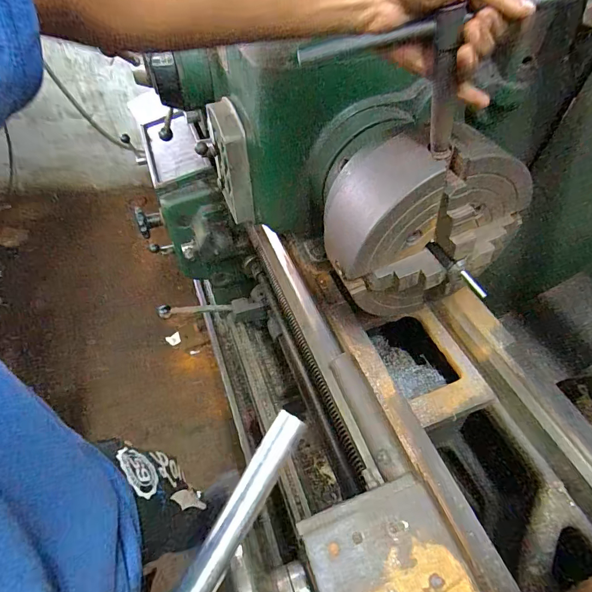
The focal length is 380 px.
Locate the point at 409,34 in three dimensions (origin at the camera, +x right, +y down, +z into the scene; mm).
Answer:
(94, -217, 308)

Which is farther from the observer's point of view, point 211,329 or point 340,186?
point 211,329

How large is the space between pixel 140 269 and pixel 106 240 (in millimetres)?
315

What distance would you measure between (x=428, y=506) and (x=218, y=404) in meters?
1.17

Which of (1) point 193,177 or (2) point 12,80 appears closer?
(2) point 12,80

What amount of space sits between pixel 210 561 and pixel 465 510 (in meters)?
0.29

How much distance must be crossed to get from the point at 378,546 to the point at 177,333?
137.0cm

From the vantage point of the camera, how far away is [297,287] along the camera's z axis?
63.3 centimetres

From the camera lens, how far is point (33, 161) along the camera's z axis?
176.3 cm

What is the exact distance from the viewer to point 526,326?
42.56 inches

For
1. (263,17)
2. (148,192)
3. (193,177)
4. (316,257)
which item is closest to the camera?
(263,17)

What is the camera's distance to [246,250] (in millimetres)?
863

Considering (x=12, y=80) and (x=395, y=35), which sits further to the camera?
(x=395, y=35)

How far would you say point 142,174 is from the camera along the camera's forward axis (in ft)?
7.08

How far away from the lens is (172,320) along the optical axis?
163.0cm

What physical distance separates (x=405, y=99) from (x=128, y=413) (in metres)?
1.47

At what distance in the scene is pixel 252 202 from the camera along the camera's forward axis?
63.2 centimetres

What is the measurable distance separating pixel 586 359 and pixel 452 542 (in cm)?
88.0

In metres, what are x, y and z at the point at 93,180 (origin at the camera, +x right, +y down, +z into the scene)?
(-1.132, -0.646, 2.139)

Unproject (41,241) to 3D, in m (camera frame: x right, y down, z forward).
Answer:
(-1.326, -0.286, 2.004)

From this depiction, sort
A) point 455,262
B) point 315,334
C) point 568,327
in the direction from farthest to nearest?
point 568,327
point 315,334
point 455,262

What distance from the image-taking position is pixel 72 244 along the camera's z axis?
6.545 ft

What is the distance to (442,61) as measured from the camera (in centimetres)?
32.5
